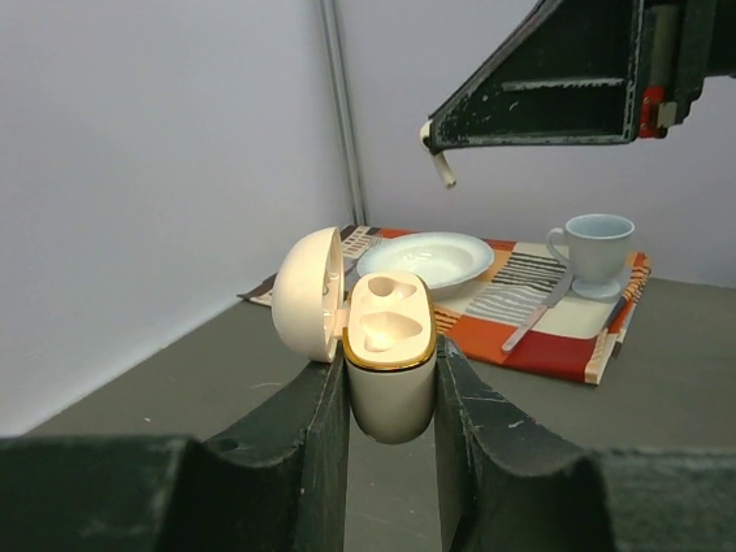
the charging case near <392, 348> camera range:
0.119 m
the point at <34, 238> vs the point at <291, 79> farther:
The point at <291, 79>
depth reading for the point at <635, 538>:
0.029 m
